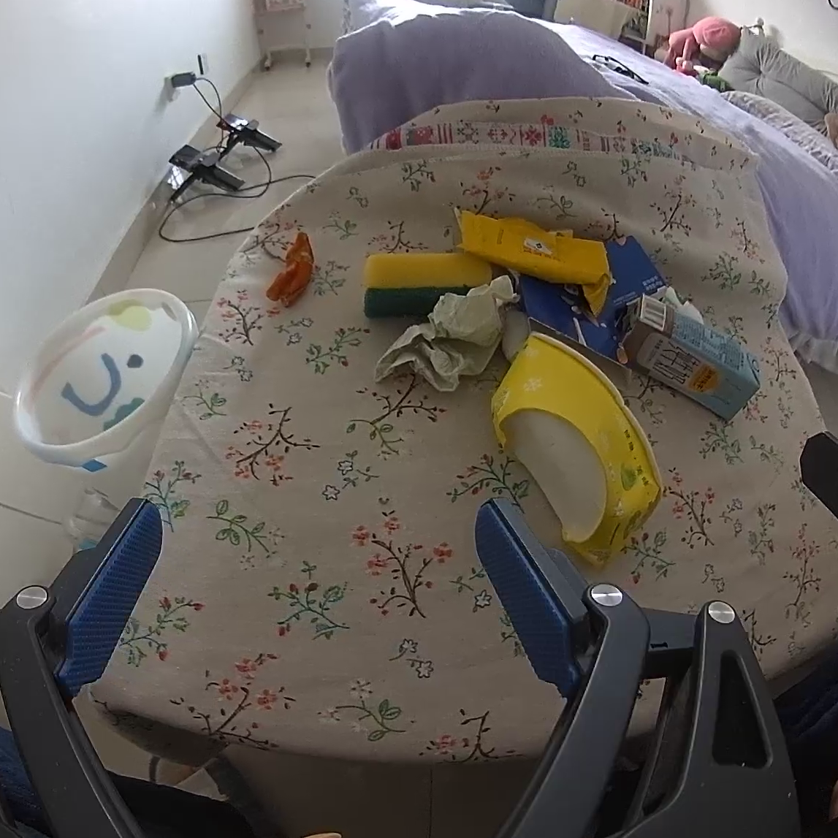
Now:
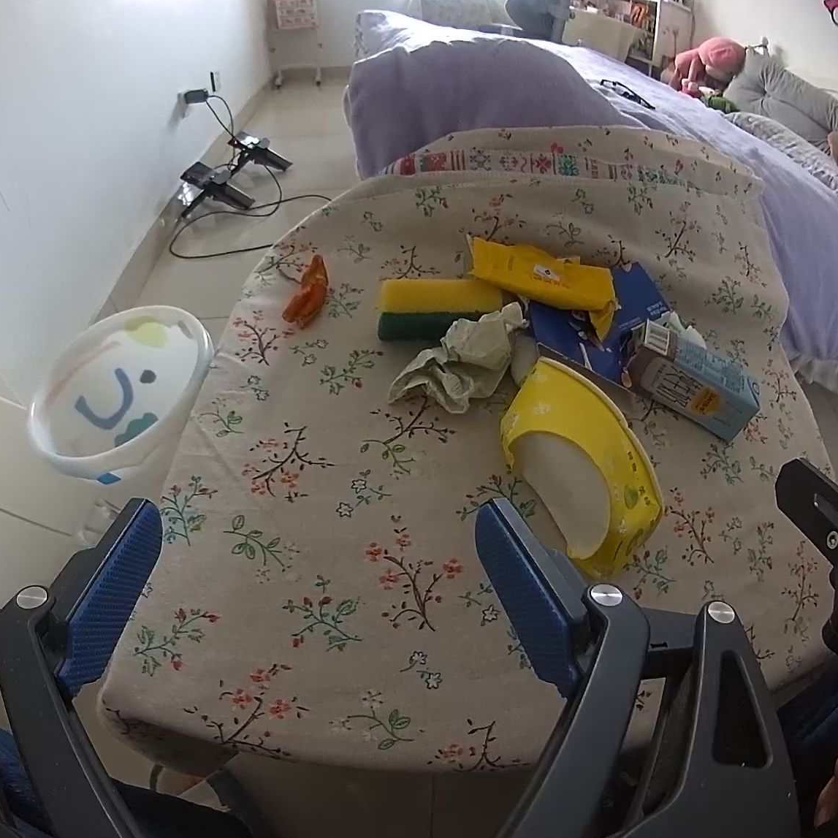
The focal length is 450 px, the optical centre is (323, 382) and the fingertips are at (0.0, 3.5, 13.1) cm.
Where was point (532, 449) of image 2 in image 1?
[524, 427]
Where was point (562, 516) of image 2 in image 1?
[557, 497]
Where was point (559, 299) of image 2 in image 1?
[550, 273]
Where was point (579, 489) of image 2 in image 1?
[573, 469]
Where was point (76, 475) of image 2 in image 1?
[61, 462]
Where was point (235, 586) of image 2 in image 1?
[219, 573]
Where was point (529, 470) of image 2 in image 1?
[521, 449]
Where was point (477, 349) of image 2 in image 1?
[465, 324]
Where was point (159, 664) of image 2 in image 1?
[144, 654]
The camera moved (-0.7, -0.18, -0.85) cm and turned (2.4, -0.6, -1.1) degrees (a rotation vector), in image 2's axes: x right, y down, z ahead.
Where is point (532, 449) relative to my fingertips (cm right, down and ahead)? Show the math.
In image 1: (524, 427)
Lens distortion: too large to triangulate
Depth ≈ 21.2 cm
Right of the camera ≈ 10.8 cm
Down from the camera ≈ 3.5 cm
Offset = (right, down, depth) - fingertips = (10.8, 3.5, 21.2) - (0.0, 3.5, 13.1) = (10.8, 0.0, 8.1) cm
Would the fingertips close on that exact spot? no
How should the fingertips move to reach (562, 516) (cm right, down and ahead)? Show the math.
In image 1: (557, 497)
Lens distortion: too large to triangulate
Depth ≈ 21.5 cm
Right of the camera ≈ 13.2 cm
Down from the camera ≈ 7.4 cm
Offset = (right, down, depth) - fingertips = (13.2, 7.4, 21.5) - (0.0, 3.5, 13.1) = (13.2, 3.9, 8.4) cm
Would the fingertips close on that exact spot? no
